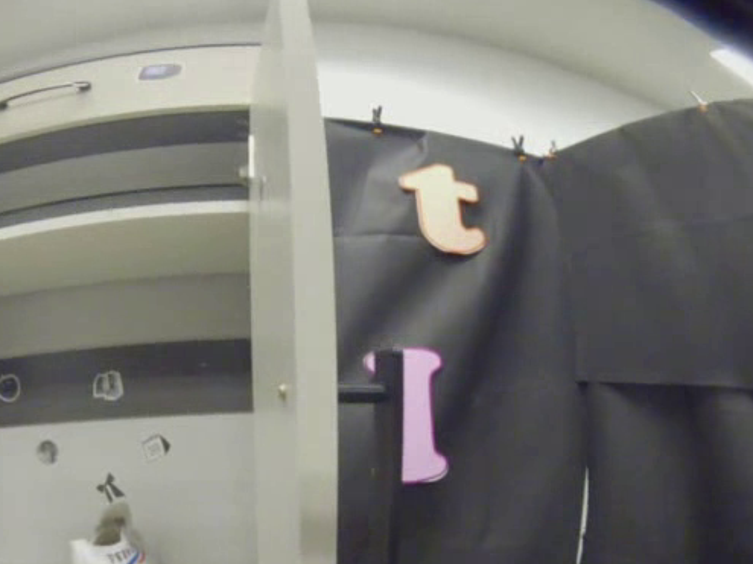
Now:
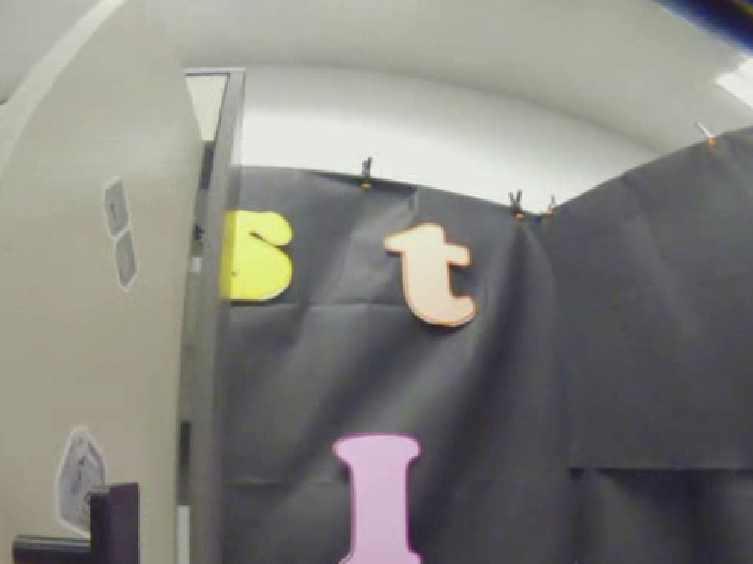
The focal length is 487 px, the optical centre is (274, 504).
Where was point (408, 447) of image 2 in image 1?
[431, 360]
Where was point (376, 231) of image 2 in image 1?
[390, 171]
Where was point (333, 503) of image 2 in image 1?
[363, 410]
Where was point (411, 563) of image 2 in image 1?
[438, 465]
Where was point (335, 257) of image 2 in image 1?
[354, 194]
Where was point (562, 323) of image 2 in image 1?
[565, 252]
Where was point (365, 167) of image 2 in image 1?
[376, 115]
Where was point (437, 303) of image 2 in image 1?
[450, 234]
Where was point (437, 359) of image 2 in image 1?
[452, 283]
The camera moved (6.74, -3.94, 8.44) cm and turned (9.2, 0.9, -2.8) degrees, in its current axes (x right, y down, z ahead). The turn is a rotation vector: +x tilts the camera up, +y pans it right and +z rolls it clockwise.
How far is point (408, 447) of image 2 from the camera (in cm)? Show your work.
Same point in image 1: (431, 360)
Lens distortion: too large to triangulate
Depth ≈ 89.0 cm
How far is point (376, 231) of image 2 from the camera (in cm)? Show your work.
Same point in image 1: (390, 171)
Lens distortion: too large to triangulate
Depth ≈ 87.0 cm
